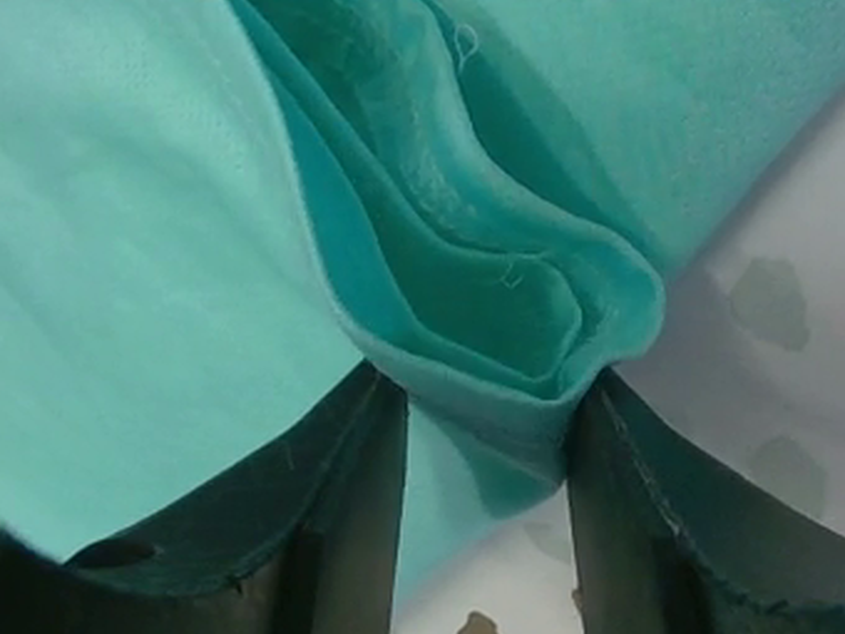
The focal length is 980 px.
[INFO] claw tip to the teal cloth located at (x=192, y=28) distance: 2.6 inches
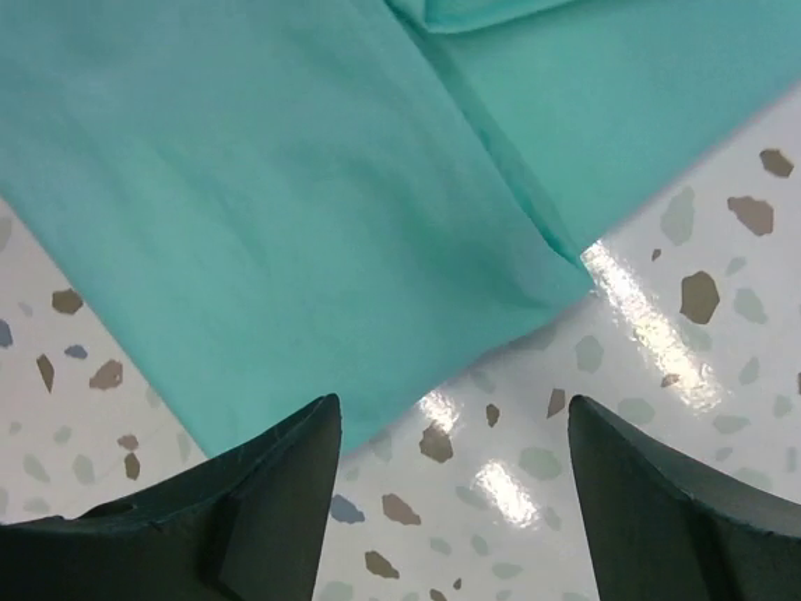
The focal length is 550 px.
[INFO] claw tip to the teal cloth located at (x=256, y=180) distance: 5.7 inches
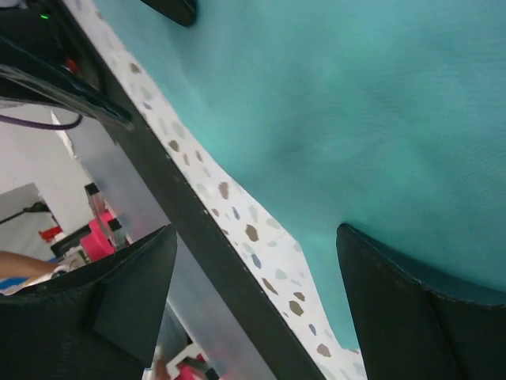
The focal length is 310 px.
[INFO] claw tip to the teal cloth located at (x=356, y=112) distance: 2.8 inches
